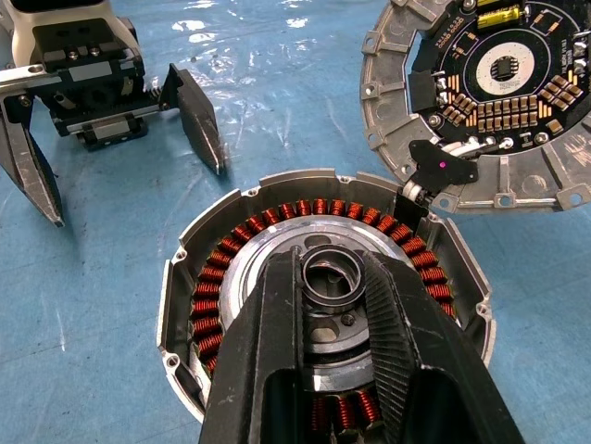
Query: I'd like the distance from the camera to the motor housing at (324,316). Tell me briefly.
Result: Looks like 9.5 centimeters.
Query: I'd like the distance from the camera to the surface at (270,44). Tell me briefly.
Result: Looks like 30.5 centimeters.
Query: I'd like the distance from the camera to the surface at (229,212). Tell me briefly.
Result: Looks like 12.2 centimeters.
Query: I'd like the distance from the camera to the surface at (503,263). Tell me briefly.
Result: Looks like 14.8 centimeters.
